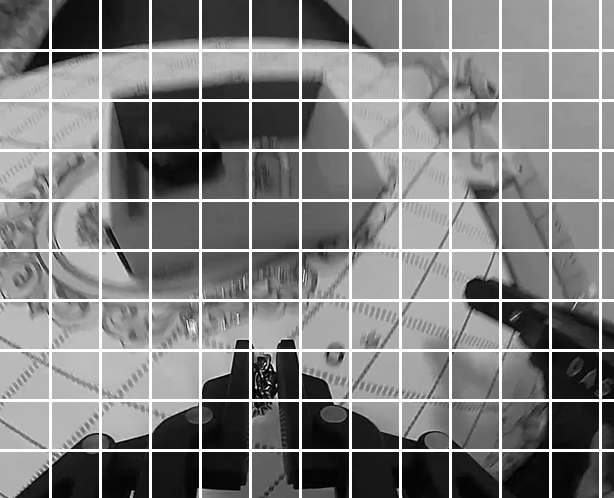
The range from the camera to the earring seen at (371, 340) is 24.1 cm.
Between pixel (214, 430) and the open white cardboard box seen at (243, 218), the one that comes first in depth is pixel (214, 430).
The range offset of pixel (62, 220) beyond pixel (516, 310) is 6.9 cm.
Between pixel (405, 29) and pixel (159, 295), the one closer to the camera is pixel (159, 295).
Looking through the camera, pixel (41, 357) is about 16.8 cm away.
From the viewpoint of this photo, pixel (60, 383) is 16.5 cm away.
